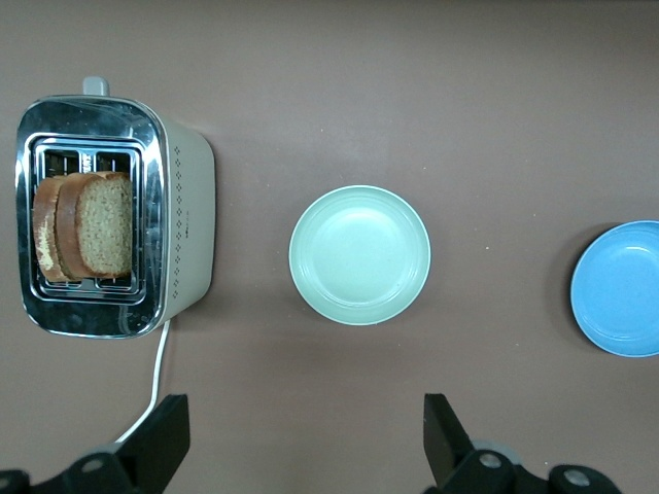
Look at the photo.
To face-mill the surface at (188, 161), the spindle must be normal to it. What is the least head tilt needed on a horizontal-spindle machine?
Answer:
About 0°
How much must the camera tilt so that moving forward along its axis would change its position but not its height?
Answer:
About 85°
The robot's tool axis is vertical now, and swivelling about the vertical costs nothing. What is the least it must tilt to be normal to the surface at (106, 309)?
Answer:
About 2°
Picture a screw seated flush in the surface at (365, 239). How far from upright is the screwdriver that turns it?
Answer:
About 1°
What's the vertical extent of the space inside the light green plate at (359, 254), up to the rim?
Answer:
About 15 millimetres
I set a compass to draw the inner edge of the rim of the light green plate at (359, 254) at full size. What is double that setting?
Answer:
About 185 millimetres
